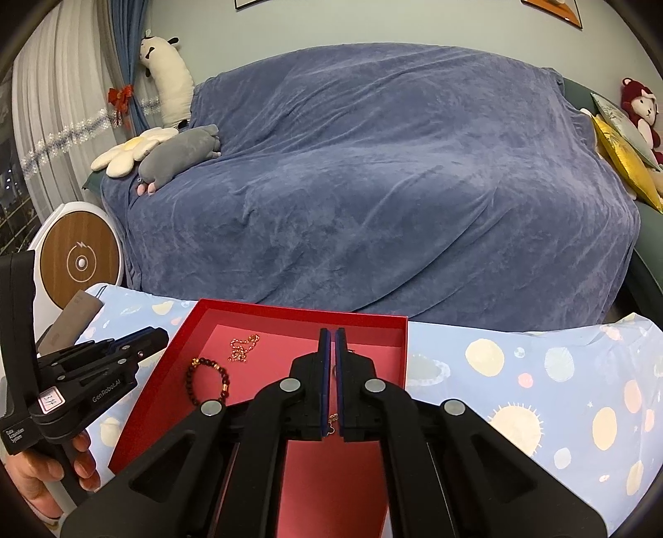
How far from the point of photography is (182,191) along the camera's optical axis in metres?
0.793

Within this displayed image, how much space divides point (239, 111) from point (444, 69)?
1008mm

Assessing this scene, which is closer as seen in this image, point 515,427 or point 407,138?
point 515,427

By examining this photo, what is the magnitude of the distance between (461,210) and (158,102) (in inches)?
79.05

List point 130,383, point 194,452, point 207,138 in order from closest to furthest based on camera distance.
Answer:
point 194,452 < point 130,383 < point 207,138

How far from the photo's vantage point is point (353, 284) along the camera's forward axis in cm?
71.5

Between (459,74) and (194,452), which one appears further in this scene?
(459,74)

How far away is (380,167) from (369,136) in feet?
0.915

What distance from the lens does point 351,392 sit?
0.261 ft

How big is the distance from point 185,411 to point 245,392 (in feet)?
0.251

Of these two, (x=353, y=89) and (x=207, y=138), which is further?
(x=207, y=138)

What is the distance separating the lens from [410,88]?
0.782m

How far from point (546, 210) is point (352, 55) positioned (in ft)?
3.409

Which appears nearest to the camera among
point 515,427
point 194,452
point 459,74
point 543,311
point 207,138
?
point 194,452

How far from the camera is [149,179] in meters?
0.853

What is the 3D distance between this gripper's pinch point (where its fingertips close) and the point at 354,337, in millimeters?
133

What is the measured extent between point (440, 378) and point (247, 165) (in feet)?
2.971

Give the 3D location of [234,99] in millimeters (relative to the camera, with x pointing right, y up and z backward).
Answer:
(-521, 906, -1070)

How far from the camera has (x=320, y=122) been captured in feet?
2.898

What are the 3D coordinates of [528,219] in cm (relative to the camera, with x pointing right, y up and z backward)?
(52.0, 13.0, -52.0)

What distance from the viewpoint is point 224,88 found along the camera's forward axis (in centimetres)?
106.0

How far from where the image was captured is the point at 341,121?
0.864 m

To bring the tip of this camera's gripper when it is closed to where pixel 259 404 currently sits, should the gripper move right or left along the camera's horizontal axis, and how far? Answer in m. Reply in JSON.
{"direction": "left", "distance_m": 0.023}

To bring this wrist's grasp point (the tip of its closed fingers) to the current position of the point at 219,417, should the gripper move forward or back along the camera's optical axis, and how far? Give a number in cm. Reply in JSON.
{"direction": "back", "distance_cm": 6.8}

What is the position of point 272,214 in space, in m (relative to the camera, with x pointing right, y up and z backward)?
(-0.168, 0.153, -0.699)

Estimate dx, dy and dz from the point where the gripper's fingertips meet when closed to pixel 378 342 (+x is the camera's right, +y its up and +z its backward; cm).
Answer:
(4.7, -3.8, -12.2)

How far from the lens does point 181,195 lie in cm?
78.3
